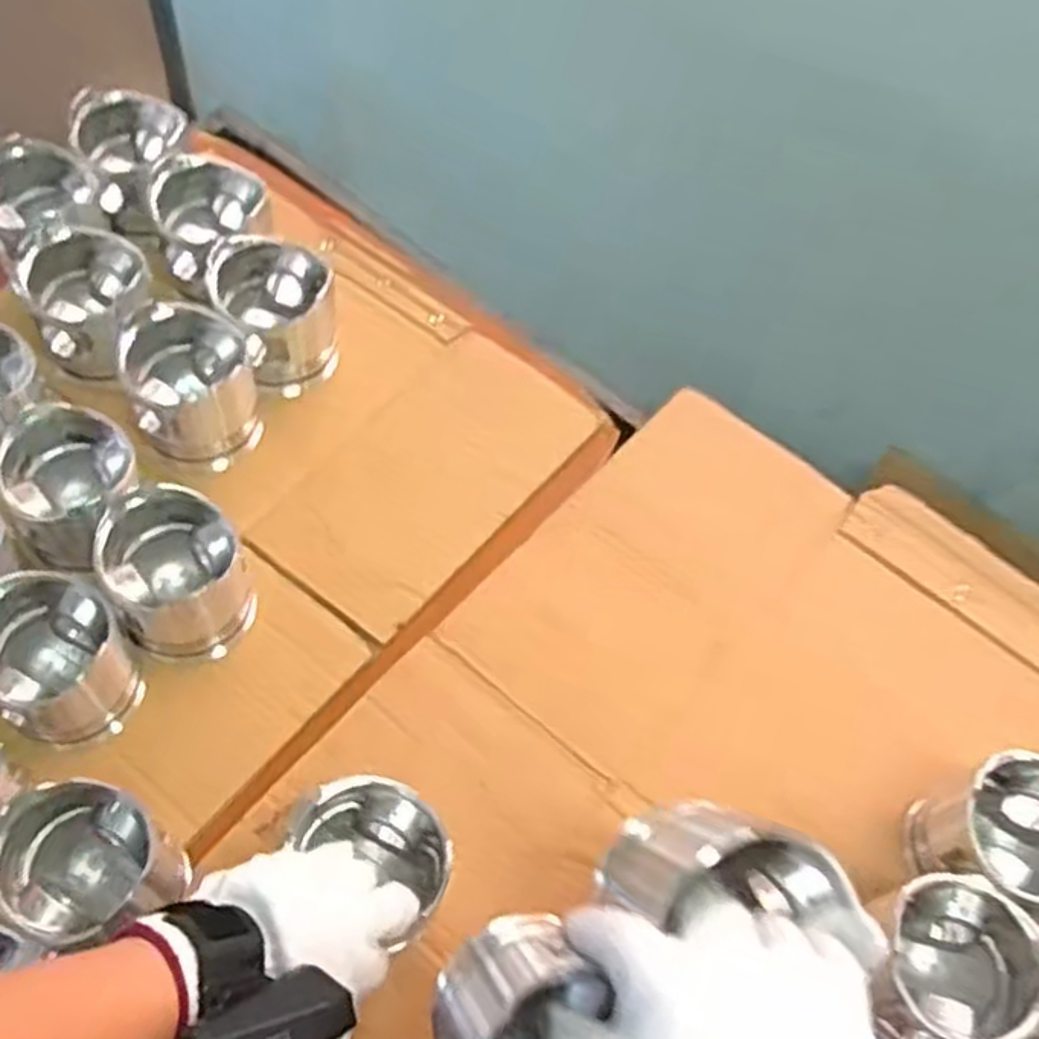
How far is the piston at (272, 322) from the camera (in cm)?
74.9
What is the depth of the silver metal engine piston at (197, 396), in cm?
71.7
